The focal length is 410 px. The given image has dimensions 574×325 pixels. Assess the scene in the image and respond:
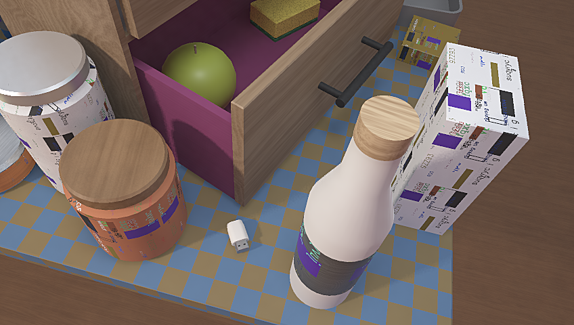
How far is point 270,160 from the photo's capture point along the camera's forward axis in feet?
1.363

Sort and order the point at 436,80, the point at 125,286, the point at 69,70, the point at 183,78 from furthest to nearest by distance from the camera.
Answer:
the point at 183,78 > the point at 125,286 > the point at 436,80 > the point at 69,70

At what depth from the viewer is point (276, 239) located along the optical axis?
411 millimetres

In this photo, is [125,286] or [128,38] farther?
[125,286]

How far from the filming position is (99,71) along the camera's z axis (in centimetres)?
37.7

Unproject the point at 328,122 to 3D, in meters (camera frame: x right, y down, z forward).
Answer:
(0.052, -0.049, 0.507)

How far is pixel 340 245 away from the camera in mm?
263

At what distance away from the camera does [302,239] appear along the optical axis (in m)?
0.306

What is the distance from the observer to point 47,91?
0.304 meters

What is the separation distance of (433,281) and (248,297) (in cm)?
18.0

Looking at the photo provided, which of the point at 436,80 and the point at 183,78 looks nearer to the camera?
the point at 436,80

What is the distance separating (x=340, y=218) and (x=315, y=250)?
48 mm

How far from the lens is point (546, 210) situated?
4.516 feet

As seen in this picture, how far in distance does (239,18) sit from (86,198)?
0.390m

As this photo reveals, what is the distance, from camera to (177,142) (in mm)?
413

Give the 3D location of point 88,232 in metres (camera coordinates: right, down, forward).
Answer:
(-0.194, 0.068, 0.399)

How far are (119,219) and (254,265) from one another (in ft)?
0.454
